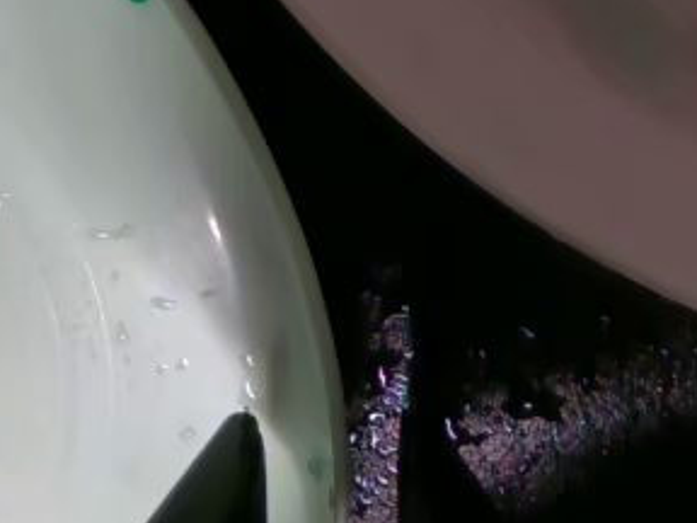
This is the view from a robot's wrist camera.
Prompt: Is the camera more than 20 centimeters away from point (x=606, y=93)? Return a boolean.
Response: false

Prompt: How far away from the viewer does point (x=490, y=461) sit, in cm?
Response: ~10.5 centimeters

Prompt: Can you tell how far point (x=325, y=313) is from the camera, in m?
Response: ~0.102 meters

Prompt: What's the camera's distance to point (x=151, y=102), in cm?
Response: ~9.5 centimeters

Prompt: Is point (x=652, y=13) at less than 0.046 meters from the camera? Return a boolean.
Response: false

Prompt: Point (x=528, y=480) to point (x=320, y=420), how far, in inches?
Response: ~1.1 inches

